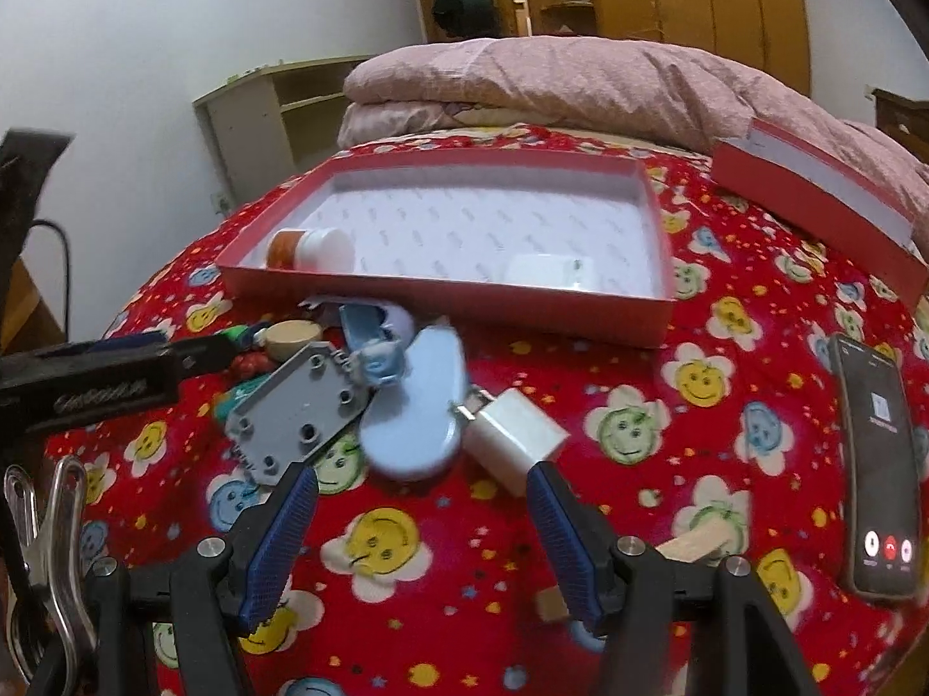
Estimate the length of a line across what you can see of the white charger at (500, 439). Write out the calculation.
Actual span ≈ 3.0 cm
Edges: (480, 464), (533, 403)
Span in pixels = √((533 - 480)² + (464 - 403)²) = 81 px
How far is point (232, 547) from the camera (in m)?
0.073
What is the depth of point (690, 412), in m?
0.146
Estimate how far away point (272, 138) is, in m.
1.162
